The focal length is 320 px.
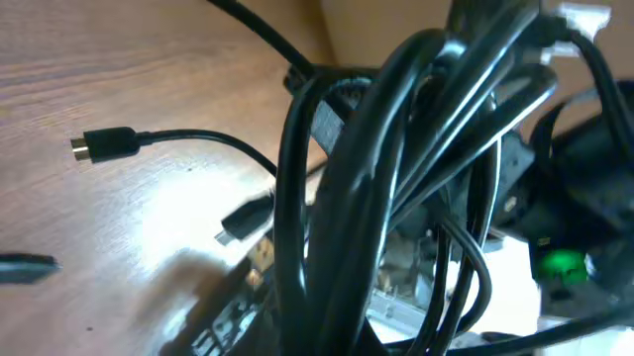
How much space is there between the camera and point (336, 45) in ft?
2.728

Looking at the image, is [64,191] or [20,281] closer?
[20,281]

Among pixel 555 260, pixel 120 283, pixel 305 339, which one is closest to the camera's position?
pixel 305 339

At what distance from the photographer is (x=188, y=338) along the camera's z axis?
42.2 centimetres

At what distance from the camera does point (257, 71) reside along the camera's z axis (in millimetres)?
576

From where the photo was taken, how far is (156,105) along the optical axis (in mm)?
408

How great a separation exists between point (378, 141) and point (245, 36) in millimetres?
561

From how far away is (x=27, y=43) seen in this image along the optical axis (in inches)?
11.92

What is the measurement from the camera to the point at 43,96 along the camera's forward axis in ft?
1.017

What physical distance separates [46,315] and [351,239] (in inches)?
14.51

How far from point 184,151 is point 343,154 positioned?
1.362 feet

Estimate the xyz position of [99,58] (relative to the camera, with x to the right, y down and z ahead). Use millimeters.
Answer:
(-243, -134, 354)

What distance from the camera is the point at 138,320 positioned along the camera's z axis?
370mm

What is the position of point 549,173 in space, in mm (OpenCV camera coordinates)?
(136, -3, 188)

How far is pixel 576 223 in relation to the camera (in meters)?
0.199

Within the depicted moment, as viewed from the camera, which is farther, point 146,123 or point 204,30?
point 204,30

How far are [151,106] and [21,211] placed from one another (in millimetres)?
175
